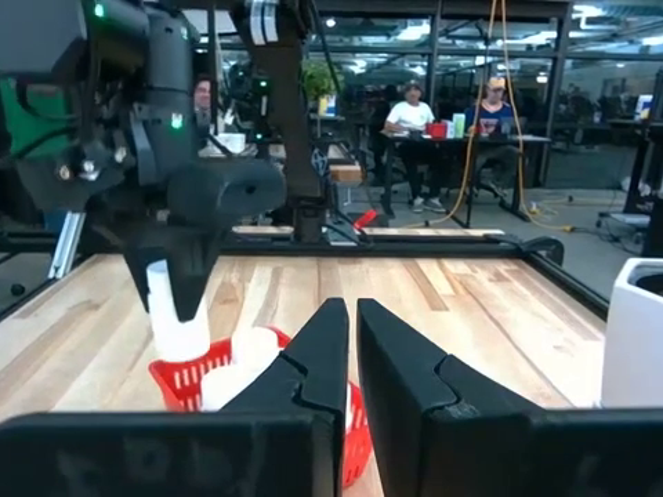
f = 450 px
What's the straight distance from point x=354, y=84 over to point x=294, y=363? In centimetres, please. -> About 464 cm.
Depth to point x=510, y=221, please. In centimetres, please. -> Roughly 401 cm.
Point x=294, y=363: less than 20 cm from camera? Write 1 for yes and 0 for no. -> 1
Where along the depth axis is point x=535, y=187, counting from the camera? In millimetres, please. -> Around 4870 mm.
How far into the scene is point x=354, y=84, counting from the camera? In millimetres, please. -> It's about 4412 mm away.
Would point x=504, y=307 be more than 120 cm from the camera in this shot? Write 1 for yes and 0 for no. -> 0
